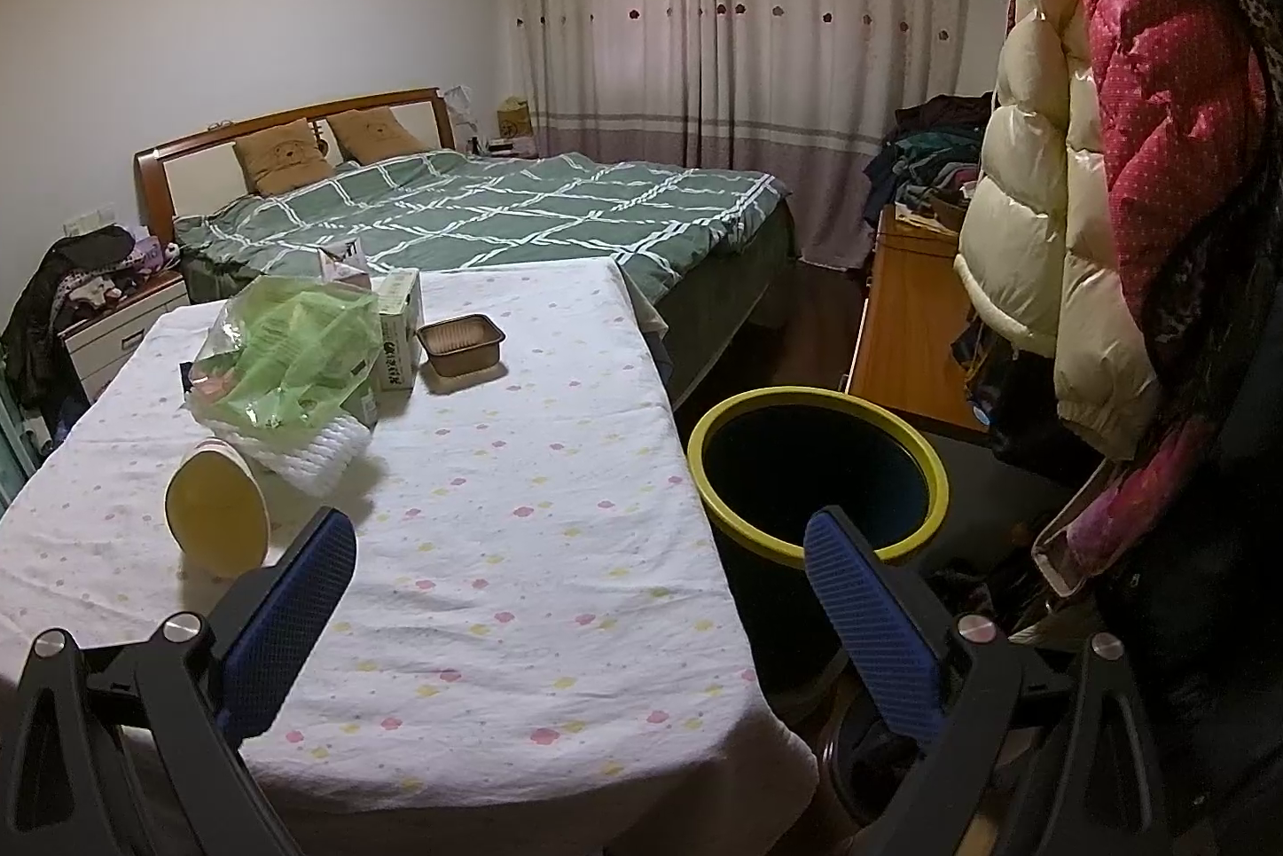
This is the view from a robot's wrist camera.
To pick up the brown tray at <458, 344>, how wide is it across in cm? Approx. 7.0 centimeters.
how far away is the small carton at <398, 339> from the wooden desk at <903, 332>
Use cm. Approx. 90.0 centimeters.
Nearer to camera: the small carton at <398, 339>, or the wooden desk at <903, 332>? The small carton.
